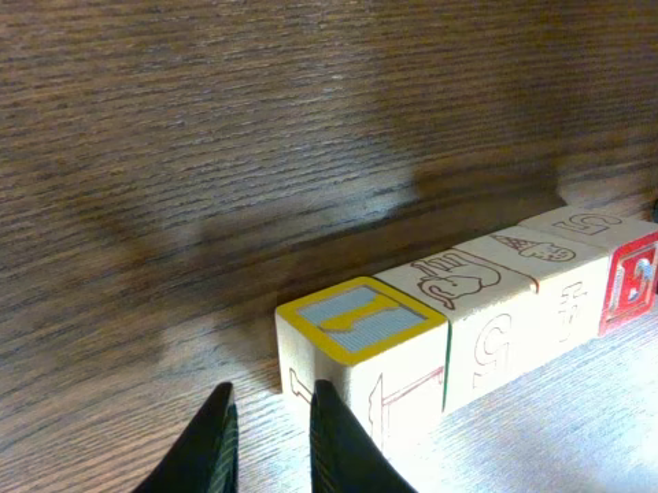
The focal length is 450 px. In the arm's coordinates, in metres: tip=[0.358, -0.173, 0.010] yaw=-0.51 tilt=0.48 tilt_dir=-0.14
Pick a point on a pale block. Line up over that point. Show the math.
Pale block: pixel (361, 334)
Where the gripper would land: (239, 358)
Offset right in the picture: about 0.020 m
Offset up in the picture: about 0.013 m
Picture right, in the arm's axes = (cos(yaw), sin(yaw)) = (cos(-0.51), sin(-0.51)) = (0.873, -0.488)
Picture up, in the arm's axes = (-sin(yaw), cos(yaw)) = (0.488, 0.873)
Move = offset right * picture right + offset up * picture up = 0.020 * (0.873, -0.488) + 0.013 * (0.488, 0.873) = (0.024, 0.002) m
New position = tip + move = (0.358, -0.173) + (0.024, 0.002) = (0.382, -0.171) m
Distance to move = sqrt(0.024^2 + 0.002^2) = 0.024 m
Already lined up (within 0.02 m)? 0.024 >= 0.02, so no
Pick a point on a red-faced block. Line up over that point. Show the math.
Red-faced block: pixel (635, 238)
Where the gripper would land: (239, 358)
Offset right in the picture: about 0.111 m
Offset up in the picture: about 0.027 m
Picture right, in the arm's axes = (cos(yaw), sin(yaw)) = (cos(-0.51), sin(-0.51)) = (0.873, -0.488)
Picture up, in the arm's axes = (-sin(yaw), cos(yaw)) = (0.488, 0.873)
Move = offset right * picture right + offset up * picture up = 0.111 * (0.873, -0.488) + 0.027 * (0.488, 0.873) = (0.110, -0.031) m
New position = tip + move = (0.358, -0.173) + (0.110, -0.031) = (0.468, -0.204) m
Distance to move = sqrt(0.110^2 + (-0.031)^2) = 0.114 m
Already lined up (within 0.02 m)? 0.114 >= 0.02, so no
